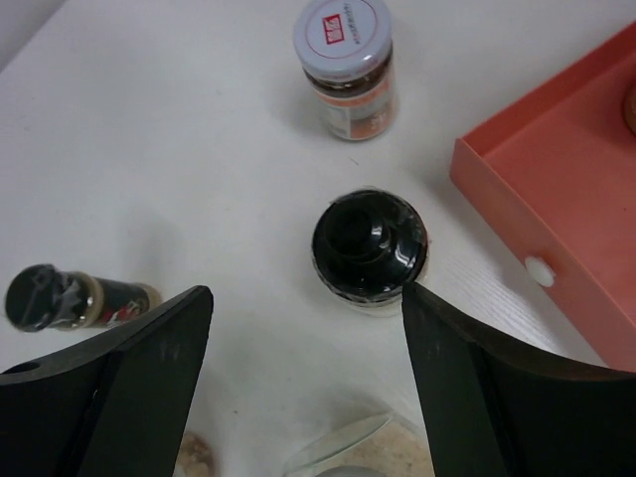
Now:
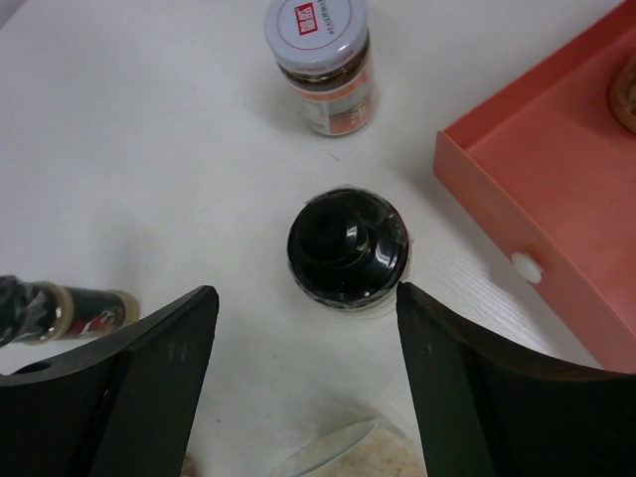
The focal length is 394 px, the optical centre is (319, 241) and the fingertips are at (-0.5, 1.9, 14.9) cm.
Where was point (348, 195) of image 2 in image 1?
[371, 196]
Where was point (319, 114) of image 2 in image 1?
[341, 120]
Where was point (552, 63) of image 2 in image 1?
[568, 75]
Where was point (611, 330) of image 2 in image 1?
[619, 331]
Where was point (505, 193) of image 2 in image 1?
[519, 198]
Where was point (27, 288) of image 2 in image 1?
[63, 277]
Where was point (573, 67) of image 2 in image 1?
[589, 79]
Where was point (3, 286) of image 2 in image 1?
[42, 274]
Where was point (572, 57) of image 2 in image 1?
[589, 69]
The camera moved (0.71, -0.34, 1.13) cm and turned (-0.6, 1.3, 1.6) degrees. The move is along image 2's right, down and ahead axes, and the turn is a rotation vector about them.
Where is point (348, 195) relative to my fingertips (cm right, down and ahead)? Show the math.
Same point in image 1: (371, 196)
Lens distortion: small
With the camera's turn undone = (371, 196) rotated by (0.6, -1.3, -1.6) degrees = (361, 191)
Parallax in x = 361 - 348 = 13 px
Pixels from centre = 361 - 319 = 42 px
Depth = (focal length · move right - pixels from centre · move ahead) / parallax = (394 · 0.71 - 42 · 1.13) / 13 = (279.74 - 47.46) / 13 = 232.28 / 13 = 17.9 cm
Right of the camera = (x - centre x) · depth / focal length = (348 - 319) · 17.9 / 394 = 1.3 cm
Down from the camera = (y - centre y) · depth / focal length = (195 - 241) · 17.9 / 394 = -2.1 cm
From the fingertips = (right, down, depth) - fingertips = (1.3, -2.1, 17.9) - (-0.5, 1.9, 14.9) = (1.8, -4.0, 3.0) cm
Between the fingers? no
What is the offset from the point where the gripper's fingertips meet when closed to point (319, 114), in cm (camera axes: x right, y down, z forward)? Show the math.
Same point in image 1: (341, 120)
Lens distortion: small
With the camera's turn undone = (341, 120) rotated by (0.6, -1.3, -1.6) degrees = (329, 115)
Parallax in x = 329 - 319 = 10 px
Pixels from centre = 329 - 319 = 10 px
Depth = (focal length · move right - pixels from centre · move ahead) / parallax = (394 · 0.71 - 10 · 1.13) / 10 = (279.74 - 11.3) / 10 = 268.44 / 10 = 26.8 cm
Right of the camera = (x - centre x) · depth / focal length = (319 - 319) · 26.8 / 394 = 0.0 cm
Down from the camera = (y - centre y) · depth / focal length = (114 - 241) · 26.8 / 394 = -8.6 cm
From the fingertips = (right, down, depth) - fingertips = (0.0, -8.6, 26.8) - (-0.5, 1.9, 14.9) = (0.5, -10.5, 11.9) cm
Between the fingers? no
